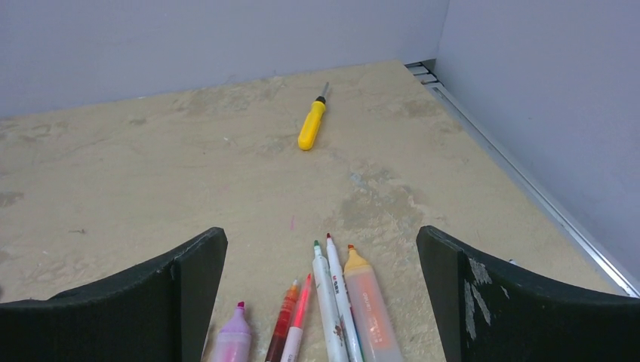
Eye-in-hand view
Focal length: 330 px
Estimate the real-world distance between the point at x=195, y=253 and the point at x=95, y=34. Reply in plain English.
approx 450 millimeters

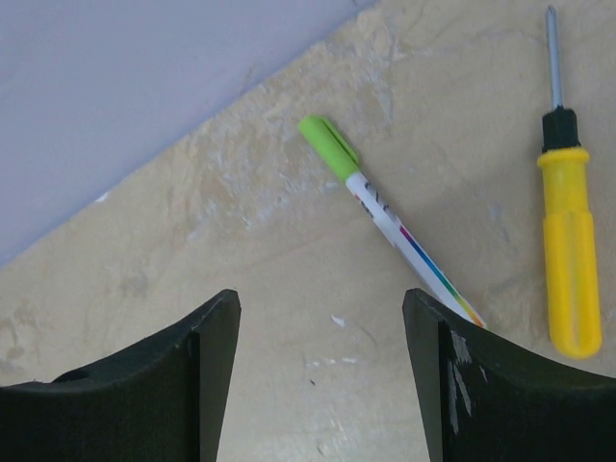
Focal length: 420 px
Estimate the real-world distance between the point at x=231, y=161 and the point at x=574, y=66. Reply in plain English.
approx 178 millimeters

